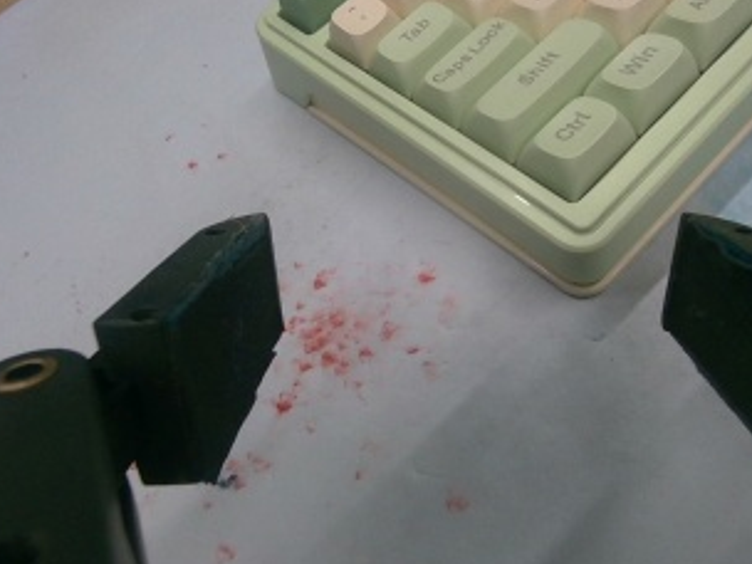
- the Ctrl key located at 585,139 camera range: 4.6 inches
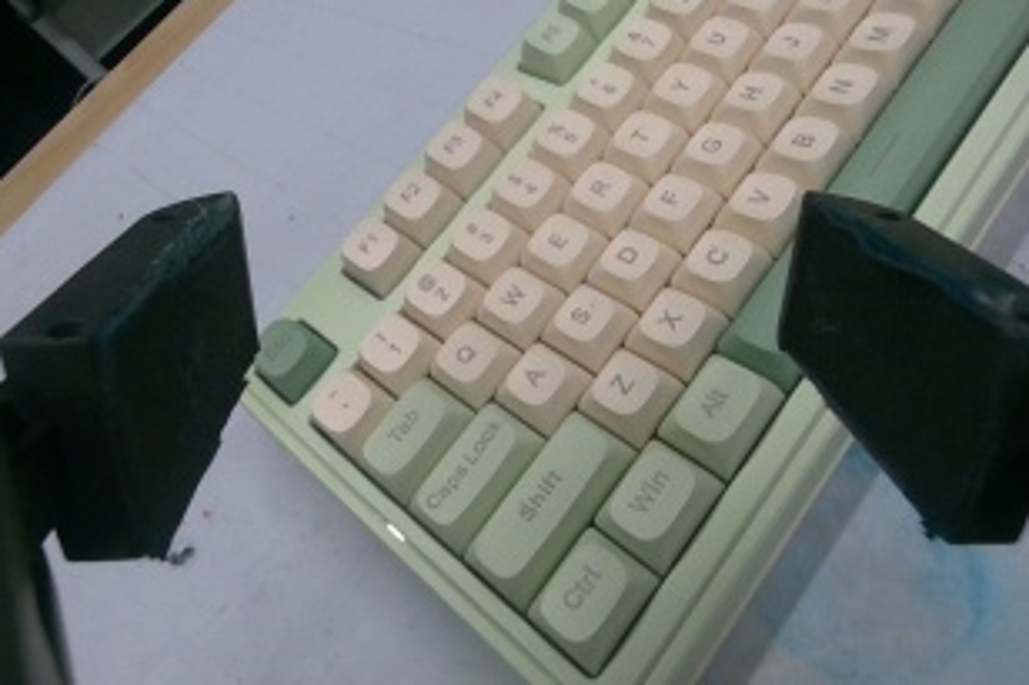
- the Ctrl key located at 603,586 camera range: 5.6 inches
